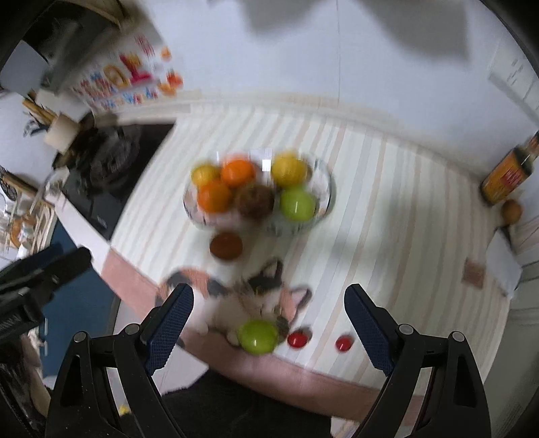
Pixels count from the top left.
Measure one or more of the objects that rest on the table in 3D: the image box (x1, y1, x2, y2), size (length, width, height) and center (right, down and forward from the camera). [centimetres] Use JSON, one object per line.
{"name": "small red tomato", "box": [335, 335, 353, 352], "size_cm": [2.5, 2.3, 1.9], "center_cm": [11.4, 18.7, 26.3]}
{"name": "brown egg", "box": [234, 183, 275, 221], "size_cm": [6.0, 5.2, 6.4], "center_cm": [-2.1, -1.9, 34.5]}
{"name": "brown egg", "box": [210, 232, 243, 261], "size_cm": [4.6, 4.3, 4.9], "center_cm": [-6.6, 4.8, 33.7]}

